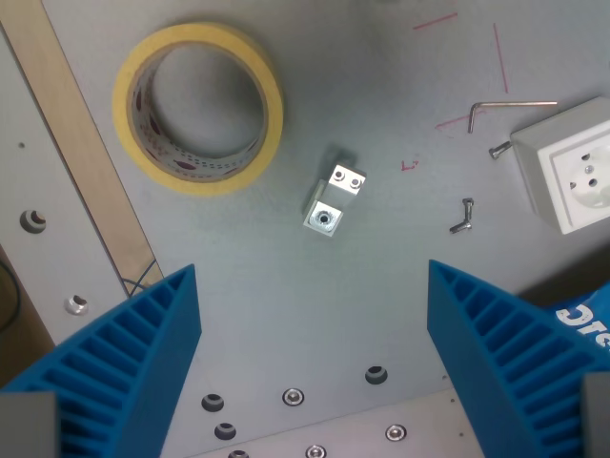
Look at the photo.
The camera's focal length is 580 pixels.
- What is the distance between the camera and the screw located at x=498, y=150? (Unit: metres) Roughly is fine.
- Roughly 0.40 m.
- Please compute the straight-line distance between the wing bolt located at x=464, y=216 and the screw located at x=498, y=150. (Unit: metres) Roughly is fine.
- It comes to 0.05 m.
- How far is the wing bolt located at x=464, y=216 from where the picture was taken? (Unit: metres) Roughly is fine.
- It's 0.42 m away.
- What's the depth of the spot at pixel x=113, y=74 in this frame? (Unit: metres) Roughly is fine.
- Close to 0.38 m.
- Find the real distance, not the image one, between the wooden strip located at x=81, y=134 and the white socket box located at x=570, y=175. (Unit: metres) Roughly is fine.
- I get 0.32 m.
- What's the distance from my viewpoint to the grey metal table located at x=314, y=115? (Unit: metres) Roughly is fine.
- 0.39 m.
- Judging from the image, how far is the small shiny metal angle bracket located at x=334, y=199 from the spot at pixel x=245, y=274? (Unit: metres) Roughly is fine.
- ~0.10 m
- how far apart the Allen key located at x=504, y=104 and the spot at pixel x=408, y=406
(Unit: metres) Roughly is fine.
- 0.25 m
